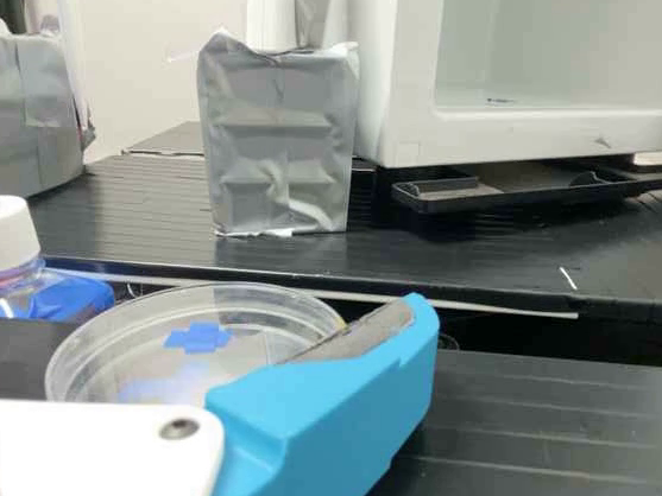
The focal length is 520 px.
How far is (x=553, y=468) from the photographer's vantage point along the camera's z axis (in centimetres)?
14.9

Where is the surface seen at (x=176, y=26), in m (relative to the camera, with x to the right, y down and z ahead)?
(-0.279, -0.403, 0.951)

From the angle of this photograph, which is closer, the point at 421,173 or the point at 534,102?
the point at 421,173

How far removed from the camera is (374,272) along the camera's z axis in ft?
0.932

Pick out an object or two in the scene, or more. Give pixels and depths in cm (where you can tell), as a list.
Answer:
- raised black shelf (437,260): 29.9 cm
- clear dish (140,326)

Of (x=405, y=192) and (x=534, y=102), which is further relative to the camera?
(x=534, y=102)

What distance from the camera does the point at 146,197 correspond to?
1.341ft

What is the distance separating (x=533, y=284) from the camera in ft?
0.881

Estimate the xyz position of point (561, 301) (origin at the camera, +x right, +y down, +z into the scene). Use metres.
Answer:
(0.116, 0.027, 0.258)

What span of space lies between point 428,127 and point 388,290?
0.405 feet

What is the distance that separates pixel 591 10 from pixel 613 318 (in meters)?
0.386

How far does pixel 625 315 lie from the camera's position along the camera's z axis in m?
0.253

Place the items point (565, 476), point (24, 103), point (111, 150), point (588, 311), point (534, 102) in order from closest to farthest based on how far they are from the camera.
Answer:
point (565, 476) → point (588, 311) → point (24, 103) → point (534, 102) → point (111, 150)

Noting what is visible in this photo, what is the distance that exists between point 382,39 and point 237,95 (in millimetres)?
95

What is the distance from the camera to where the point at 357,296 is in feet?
0.912

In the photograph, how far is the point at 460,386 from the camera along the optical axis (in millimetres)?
181

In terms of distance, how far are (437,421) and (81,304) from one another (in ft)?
0.601

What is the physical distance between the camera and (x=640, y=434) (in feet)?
0.529
